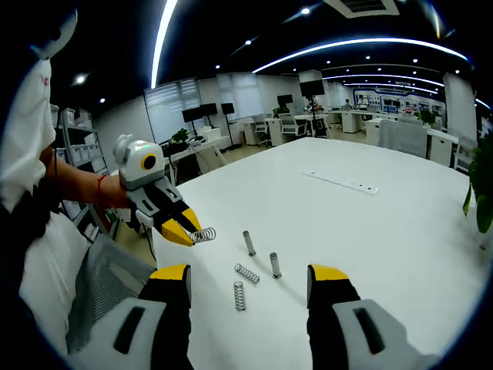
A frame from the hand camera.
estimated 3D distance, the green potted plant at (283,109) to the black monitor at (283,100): 171.7cm
